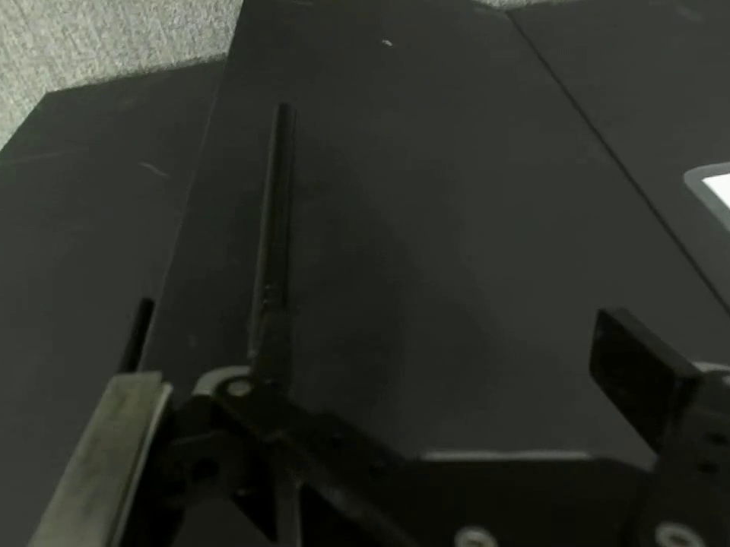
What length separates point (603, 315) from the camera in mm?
160

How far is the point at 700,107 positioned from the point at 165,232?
1.571 feet

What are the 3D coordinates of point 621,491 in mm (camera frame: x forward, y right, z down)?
(91, 41, 35)

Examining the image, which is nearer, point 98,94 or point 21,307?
point 21,307

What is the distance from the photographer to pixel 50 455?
34.5 centimetres

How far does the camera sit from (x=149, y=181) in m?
0.583

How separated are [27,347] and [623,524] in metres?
0.452

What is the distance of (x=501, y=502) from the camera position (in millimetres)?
86

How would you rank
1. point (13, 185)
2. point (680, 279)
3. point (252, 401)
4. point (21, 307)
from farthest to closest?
point (13, 185), point (21, 307), point (680, 279), point (252, 401)

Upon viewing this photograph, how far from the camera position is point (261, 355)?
0.424 ft

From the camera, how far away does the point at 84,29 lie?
84.9 cm

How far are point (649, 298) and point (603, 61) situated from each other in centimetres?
34.0

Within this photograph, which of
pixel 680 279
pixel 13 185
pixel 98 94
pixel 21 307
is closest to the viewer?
pixel 680 279

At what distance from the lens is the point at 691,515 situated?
0.245 feet

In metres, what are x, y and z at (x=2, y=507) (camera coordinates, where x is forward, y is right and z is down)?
(0.322, -0.214, 0.139)

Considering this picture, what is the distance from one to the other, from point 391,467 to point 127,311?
0.400 meters

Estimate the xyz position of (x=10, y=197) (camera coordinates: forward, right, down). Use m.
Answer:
(0.602, -0.392, -0.084)

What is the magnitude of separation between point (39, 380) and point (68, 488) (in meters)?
0.364

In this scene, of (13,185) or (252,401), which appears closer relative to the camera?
(252,401)

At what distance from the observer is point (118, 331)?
42.0cm

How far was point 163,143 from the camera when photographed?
64.0 cm

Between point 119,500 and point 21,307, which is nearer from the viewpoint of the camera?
point 119,500
